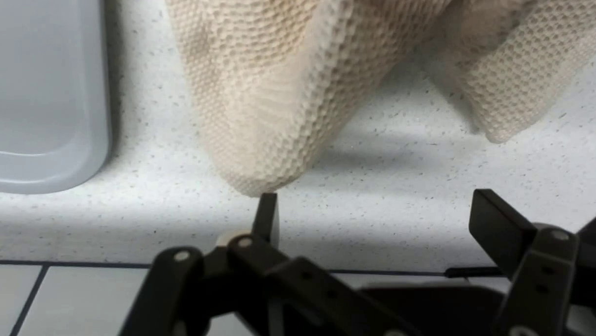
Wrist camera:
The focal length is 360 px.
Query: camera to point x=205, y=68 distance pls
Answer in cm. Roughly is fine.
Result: 18
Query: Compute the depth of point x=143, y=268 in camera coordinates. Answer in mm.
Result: 321
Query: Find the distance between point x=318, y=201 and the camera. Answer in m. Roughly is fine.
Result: 0.28
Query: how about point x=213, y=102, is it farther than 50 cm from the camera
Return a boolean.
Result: False
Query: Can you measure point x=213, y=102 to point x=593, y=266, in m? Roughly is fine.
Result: 0.17
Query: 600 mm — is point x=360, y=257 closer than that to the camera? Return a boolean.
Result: True
